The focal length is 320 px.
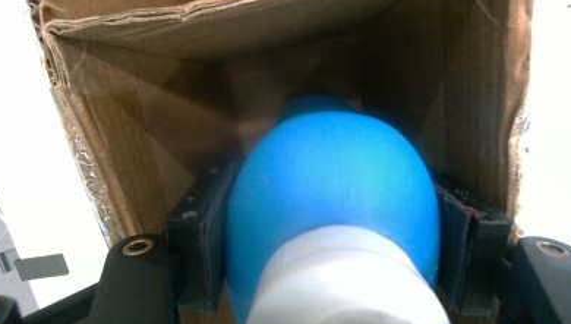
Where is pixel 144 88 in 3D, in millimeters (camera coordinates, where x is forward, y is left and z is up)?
(101, 45, 23)

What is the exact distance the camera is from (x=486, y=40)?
0.239 feet

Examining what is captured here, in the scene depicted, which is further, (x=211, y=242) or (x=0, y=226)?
(x=0, y=226)

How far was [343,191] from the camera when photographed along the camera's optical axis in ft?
0.222

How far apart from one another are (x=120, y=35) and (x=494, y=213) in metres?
0.093

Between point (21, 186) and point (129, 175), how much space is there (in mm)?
265

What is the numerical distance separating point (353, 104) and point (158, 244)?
7.25 inches

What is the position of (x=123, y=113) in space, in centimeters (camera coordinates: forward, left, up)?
(8.7, 4.4, 1.3)

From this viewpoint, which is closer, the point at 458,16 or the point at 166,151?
the point at 458,16

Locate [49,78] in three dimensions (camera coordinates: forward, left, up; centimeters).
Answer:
(6.8, 5.0, 1.8)

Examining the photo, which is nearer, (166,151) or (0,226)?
(166,151)

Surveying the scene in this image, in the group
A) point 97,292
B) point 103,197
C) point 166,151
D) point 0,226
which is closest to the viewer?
point 97,292

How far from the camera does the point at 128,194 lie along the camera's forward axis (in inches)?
3.26

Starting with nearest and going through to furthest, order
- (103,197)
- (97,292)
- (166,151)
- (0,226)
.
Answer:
1. (97,292)
2. (103,197)
3. (166,151)
4. (0,226)

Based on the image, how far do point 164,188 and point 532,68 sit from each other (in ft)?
0.339

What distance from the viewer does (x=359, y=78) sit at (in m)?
0.217

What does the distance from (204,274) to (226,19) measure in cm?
6.1

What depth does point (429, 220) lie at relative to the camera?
0.073 m

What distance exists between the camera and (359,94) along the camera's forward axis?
0.725ft

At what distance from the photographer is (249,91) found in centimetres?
23.0

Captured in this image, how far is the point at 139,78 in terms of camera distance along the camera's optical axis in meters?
0.100

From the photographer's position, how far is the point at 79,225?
0.280 m

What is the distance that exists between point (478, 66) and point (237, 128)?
0.175 m
